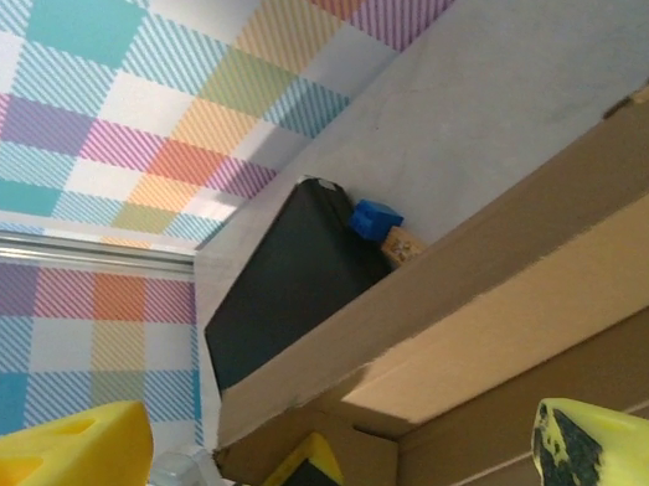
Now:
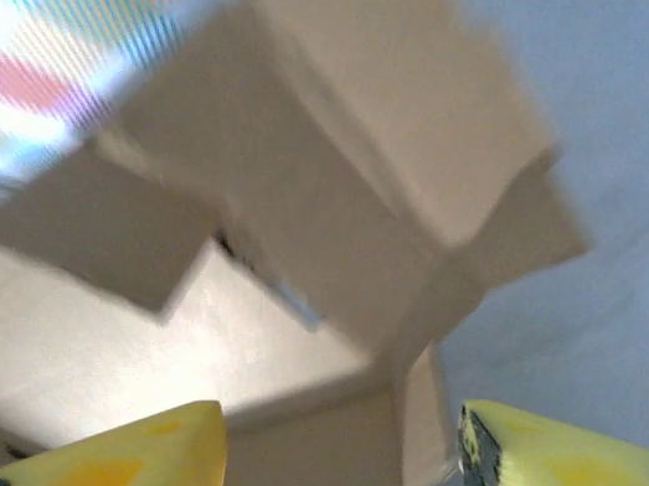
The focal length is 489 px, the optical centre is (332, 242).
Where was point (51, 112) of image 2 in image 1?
[206, 185]
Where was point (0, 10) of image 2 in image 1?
[181, 102]
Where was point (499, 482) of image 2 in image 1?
on the gripper
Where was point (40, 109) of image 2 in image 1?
[198, 184]
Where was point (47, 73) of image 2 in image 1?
[207, 150]
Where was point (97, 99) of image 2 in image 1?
[243, 167]
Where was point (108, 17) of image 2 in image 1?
[258, 91]
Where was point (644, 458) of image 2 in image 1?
on the gripper
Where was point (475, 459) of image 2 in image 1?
on the gripper
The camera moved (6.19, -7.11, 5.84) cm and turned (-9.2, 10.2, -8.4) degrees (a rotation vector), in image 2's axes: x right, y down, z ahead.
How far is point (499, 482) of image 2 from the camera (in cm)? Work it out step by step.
In image 1: it moves with the camera, so can't triangulate
Depth by eye: about 7.2 cm
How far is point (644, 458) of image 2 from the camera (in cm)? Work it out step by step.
In image 1: it moves with the camera, so can't triangulate
Depth by eye: about 6.8 cm
